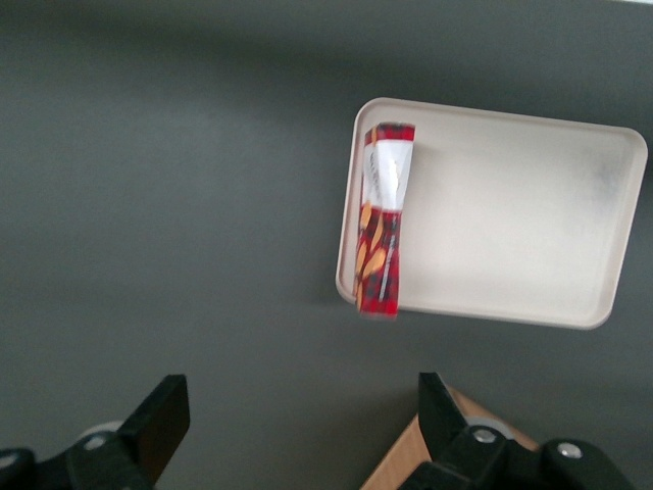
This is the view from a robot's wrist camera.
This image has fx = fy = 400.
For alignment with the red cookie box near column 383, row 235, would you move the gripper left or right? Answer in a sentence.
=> Measured against the claw, the red cookie box near column 383, row 235 lies right.
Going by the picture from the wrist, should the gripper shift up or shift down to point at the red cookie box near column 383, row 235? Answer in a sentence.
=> Judging by the wrist camera, the tool tip reaches alignment with the red cookie box near column 383, row 235 by moving up.
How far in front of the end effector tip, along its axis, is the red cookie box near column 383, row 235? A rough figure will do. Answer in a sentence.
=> To be level with the red cookie box near column 383, row 235, the gripper must still advance 28 centimeters.
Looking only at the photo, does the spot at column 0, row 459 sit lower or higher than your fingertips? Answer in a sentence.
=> In the photo, the spot at column 0, row 459 appears lower than the fingertips.
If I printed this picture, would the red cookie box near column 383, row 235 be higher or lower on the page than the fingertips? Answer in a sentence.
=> The red cookie box near column 383, row 235 is higher in the picture.
